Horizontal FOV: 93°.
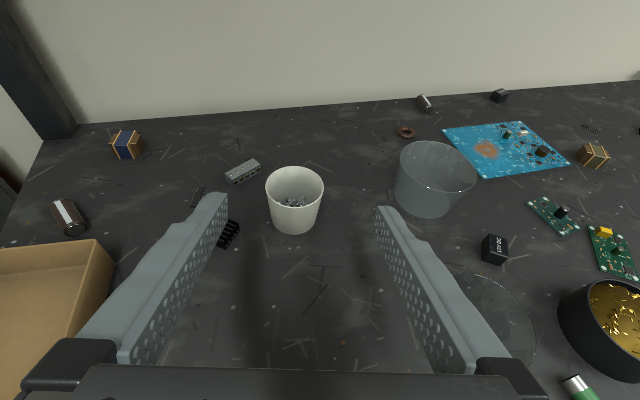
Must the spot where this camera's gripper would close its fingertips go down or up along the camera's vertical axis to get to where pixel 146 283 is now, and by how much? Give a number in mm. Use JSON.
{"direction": "down", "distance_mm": 18}

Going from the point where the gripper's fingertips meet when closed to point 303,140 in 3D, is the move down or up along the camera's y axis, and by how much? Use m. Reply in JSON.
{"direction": "up", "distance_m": 0.083}

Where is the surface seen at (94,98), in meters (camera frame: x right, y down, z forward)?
(-0.278, -0.125, 0.373)

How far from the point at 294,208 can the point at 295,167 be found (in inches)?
1.99

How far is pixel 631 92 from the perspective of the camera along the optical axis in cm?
56.3

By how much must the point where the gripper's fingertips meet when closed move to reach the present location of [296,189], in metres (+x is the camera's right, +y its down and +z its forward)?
(-0.014, -0.018, 0.139)

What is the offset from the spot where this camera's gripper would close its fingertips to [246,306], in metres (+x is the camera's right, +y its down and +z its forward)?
(-0.049, 0.078, 0.073)

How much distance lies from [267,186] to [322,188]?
4.9 centimetres

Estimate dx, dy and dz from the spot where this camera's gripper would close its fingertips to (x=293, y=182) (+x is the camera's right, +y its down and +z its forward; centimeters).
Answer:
(-1.7, -2.5, 13.2)

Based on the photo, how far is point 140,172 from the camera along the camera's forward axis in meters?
0.33

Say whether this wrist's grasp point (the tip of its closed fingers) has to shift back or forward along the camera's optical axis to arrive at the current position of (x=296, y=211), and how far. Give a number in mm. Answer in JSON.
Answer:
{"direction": "forward", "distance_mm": 90}

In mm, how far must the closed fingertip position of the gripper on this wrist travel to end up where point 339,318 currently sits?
117

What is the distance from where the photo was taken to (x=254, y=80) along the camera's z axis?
41.2 centimetres

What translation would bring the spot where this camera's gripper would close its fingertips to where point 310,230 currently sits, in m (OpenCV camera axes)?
(0.000, 0.023, 0.127)

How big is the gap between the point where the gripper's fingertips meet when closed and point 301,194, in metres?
0.14

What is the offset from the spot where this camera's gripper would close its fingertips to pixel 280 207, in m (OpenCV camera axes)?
(-0.024, -0.001, 0.089)

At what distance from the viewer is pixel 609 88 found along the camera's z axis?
1.859 ft

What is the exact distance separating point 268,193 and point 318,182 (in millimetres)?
49

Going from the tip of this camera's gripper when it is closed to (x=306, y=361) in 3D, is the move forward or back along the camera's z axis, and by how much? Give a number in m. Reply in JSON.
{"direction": "forward", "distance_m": 0.051}

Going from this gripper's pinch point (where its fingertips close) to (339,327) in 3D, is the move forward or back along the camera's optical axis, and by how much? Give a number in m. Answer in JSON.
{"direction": "forward", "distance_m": 0.069}
